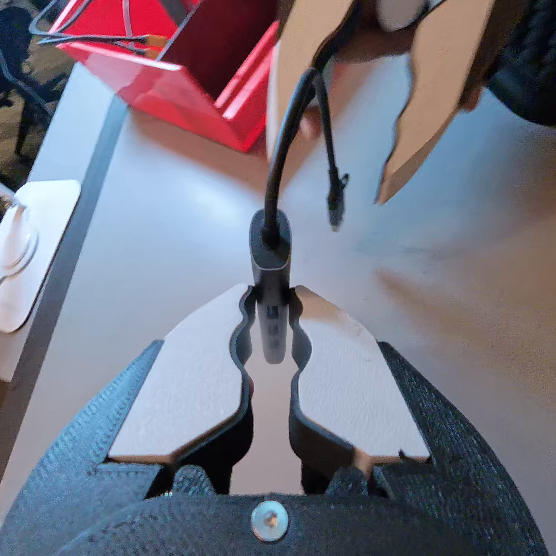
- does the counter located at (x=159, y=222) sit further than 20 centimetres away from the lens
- yes
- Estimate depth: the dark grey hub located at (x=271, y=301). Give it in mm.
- about 126 millimetres
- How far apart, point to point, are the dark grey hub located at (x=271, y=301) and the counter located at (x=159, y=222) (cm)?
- about 27.9 centimetres
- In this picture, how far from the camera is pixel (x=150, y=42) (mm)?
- about 373 millimetres
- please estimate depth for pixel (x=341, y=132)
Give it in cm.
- about 30.8 centimetres
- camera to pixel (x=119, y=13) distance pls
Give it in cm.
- about 43.5 centimetres
